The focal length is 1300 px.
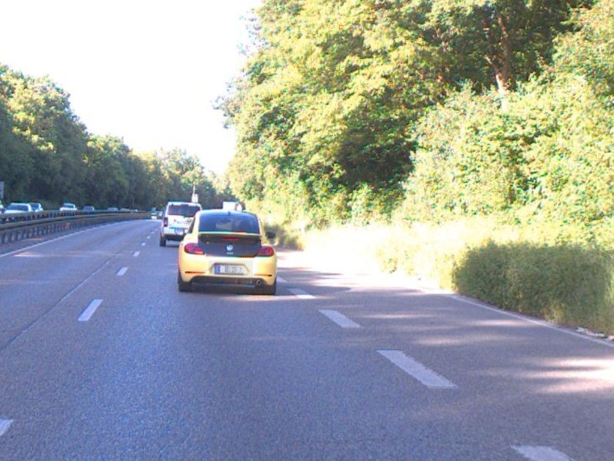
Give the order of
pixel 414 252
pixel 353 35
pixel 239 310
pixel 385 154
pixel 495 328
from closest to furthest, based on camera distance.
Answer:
pixel 495 328 < pixel 239 310 < pixel 414 252 < pixel 353 35 < pixel 385 154

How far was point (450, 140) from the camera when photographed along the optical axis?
5034cm

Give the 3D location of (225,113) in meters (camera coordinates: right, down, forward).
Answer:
(-4.82, -6.58, 76.81)

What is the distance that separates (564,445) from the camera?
28.9ft

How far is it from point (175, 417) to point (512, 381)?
393 centimetres

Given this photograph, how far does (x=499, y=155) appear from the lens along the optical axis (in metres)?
40.8

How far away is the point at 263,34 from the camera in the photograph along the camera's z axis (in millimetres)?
66011

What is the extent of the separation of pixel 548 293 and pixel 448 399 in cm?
1043

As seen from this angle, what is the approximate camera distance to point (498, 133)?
42836 mm

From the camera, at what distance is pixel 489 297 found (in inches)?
952

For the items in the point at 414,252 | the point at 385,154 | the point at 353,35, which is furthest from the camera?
the point at 385,154

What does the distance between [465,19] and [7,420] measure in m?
39.0

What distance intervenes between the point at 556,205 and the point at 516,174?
4277 millimetres

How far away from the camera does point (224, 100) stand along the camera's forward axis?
76.0 m

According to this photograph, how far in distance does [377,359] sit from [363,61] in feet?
130

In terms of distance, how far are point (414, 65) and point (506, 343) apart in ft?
124

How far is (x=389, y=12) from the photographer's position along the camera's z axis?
4729 centimetres

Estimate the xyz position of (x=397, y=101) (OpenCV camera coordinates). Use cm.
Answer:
(379, -518, 5547)

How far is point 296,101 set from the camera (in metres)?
56.5

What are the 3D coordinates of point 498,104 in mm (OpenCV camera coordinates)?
(7402, -4648, 51251)

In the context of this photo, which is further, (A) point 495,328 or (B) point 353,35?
(B) point 353,35

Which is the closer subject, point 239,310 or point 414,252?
point 239,310

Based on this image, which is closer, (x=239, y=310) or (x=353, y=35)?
(x=239, y=310)
